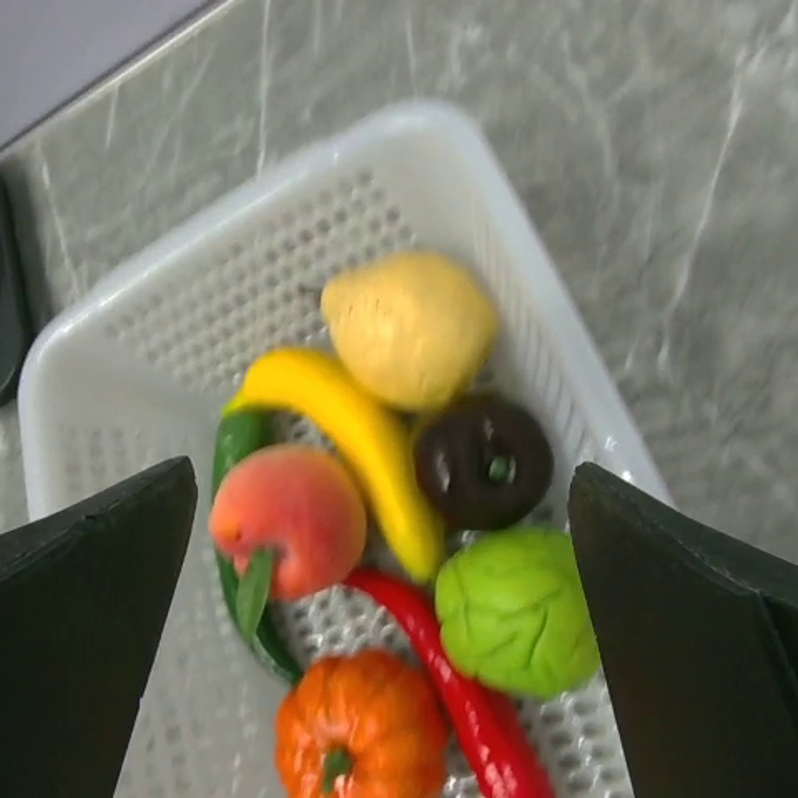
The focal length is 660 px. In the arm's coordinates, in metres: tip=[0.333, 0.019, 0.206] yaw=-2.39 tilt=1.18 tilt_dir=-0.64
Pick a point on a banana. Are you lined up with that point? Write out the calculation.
Banana: pixel (293, 378)
Spot straight below the gripper: (526, 522)
Offset right in the picture ≈ -0.123 m
Offset up in the picture ≈ 0.079 m
Picture right, in the arm's axes = (cos(yaw), sin(yaw)) = (cos(-2.39), sin(-2.39)) = (-0.731, -0.683)
Picture up, in the arm's axes = (-sin(yaw), cos(yaw)) = (0.683, -0.731)
Move = offset right × picture right + offset up × picture up = -0.123 × (-0.731, -0.683) + 0.079 × (0.683, -0.731) = (0.144, 0.026) m
Goal = tip + move = (0.333, 0.019) + (0.144, 0.026) = (0.477, 0.045) m
Length of the move = √(0.144² + 0.026²) = 0.146 m
Lined up (within 0.02 m)? 0.146 ≥ 0.02, so no
